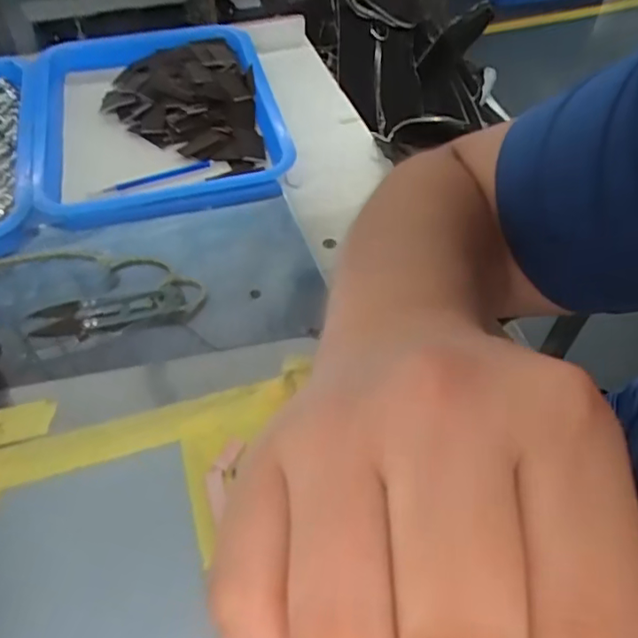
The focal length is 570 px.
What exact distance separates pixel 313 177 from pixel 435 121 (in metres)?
0.143

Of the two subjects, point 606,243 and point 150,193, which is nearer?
point 606,243

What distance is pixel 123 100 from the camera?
563mm

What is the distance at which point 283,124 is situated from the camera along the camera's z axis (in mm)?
532

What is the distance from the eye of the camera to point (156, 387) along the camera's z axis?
372 mm

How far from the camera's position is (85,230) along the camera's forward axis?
1.499 ft

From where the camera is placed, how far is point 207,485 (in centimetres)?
32.4

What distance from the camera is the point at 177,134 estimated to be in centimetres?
55.0

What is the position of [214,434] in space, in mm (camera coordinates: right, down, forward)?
(-62, 69, 344)

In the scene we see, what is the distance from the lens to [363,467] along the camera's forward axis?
11.4cm

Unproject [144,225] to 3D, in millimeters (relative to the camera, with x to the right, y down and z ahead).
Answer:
(-140, -75, 462)

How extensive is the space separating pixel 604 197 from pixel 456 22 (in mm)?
507

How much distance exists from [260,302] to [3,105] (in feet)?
1.180

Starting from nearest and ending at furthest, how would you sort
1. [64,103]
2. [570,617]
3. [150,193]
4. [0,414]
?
[570,617] → [0,414] → [150,193] → [64,103]

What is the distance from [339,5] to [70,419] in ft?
1.966

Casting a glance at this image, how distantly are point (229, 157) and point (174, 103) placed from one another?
3.60 inches

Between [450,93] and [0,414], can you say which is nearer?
[0,414]

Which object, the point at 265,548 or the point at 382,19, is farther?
the point at 382,19

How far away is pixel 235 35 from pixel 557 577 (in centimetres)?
65.3

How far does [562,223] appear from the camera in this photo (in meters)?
0.294

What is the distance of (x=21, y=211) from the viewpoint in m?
0.453

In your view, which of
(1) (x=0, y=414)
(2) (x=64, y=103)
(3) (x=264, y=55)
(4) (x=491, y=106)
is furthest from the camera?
(4) (x=491, y=106)

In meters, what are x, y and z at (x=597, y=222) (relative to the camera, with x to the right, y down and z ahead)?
(0.136, -0.047, 0.280)
